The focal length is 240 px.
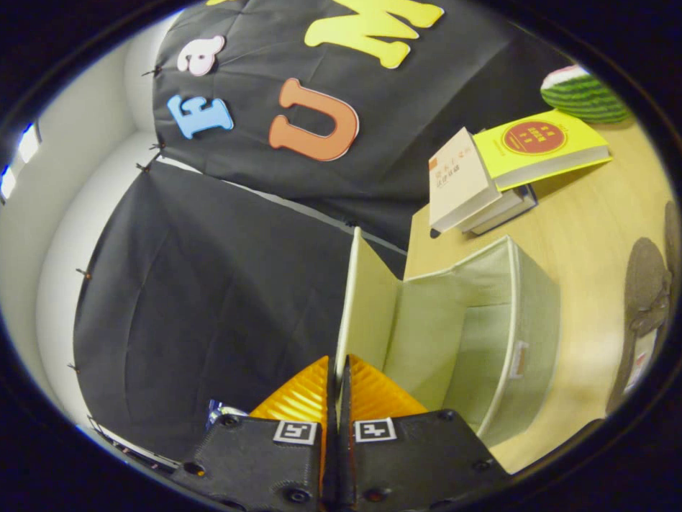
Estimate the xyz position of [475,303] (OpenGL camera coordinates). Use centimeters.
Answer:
(23.3, -9.2, -35.4)

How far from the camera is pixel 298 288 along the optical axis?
3.125 ft

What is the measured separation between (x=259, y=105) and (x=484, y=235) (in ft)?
2.84

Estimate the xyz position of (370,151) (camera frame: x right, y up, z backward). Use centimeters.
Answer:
(10.3, 40.9, -72.9)

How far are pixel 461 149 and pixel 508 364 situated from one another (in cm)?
54.5

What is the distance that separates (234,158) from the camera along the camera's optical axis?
0.93m

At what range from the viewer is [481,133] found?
1.290 ft

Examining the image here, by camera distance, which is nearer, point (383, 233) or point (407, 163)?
point (407, 163)

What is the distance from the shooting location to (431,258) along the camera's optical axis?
0.65 m

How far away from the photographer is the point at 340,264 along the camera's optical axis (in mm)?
1011

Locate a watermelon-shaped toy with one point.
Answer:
[582,93]

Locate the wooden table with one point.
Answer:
(595, 227)

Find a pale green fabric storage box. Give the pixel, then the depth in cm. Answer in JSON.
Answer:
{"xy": [501, 320], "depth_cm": 30.8}

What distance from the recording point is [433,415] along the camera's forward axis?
0.195 feet

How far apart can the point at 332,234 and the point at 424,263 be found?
484 mm

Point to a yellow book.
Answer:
(541, 144)

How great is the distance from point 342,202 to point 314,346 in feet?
2.33

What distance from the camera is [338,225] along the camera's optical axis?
43.41 inches

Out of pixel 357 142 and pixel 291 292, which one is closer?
pixel 357 142

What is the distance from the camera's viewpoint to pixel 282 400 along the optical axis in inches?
3.26
